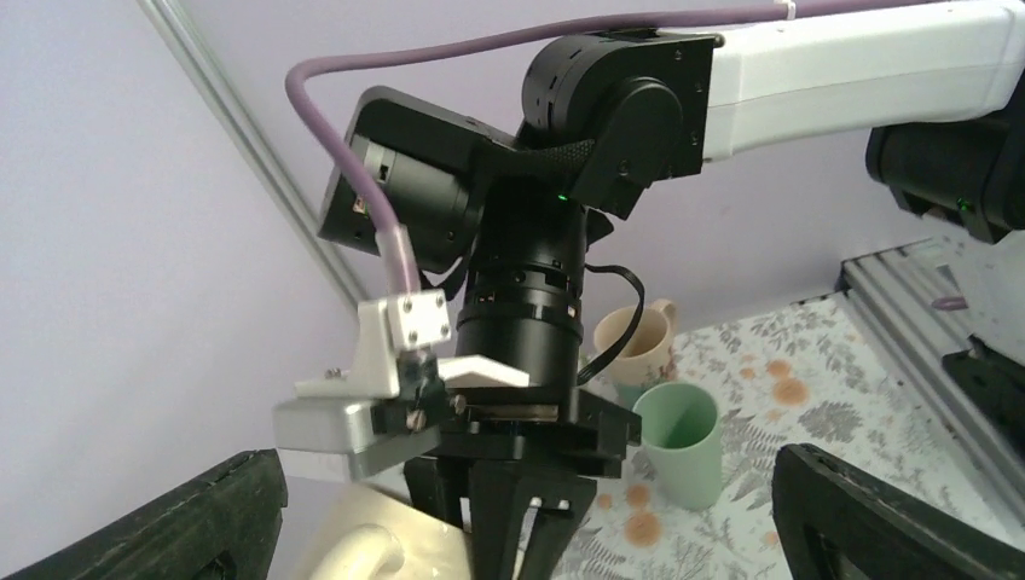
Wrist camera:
If the camera swivels sideways, in which direction, left or right, does the mint-green tumbler get centred before it is lost? right
Suppose the mint-green tumbler gets bumped rightward in the photo. Does that move it toward the centre? no
